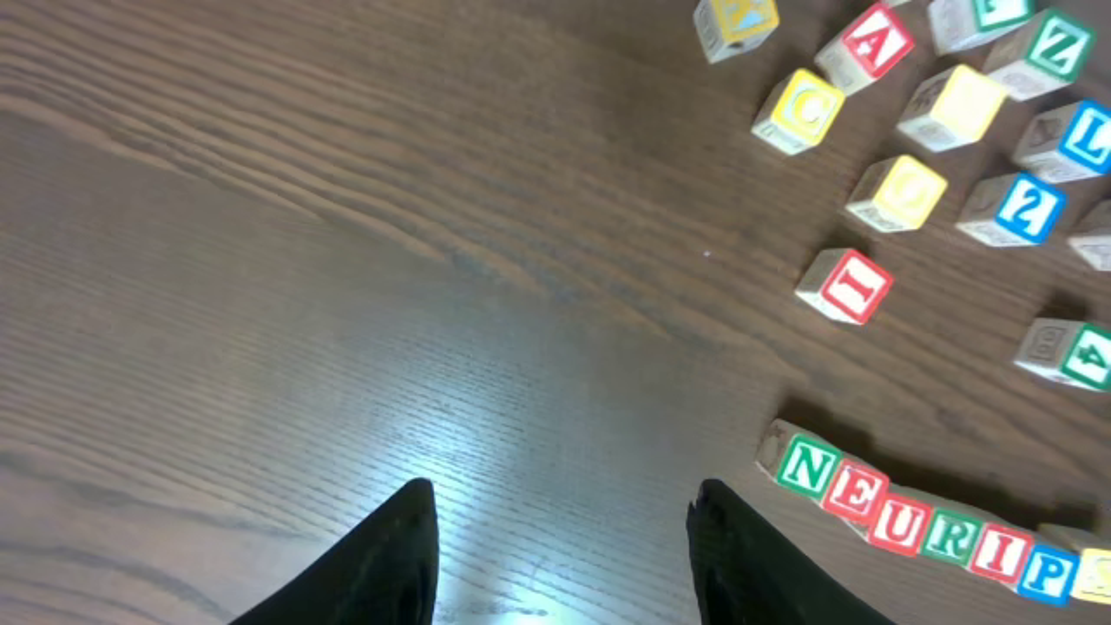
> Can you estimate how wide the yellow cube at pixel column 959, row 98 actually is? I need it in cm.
4.0 cm
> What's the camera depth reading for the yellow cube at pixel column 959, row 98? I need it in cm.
28.9 cm
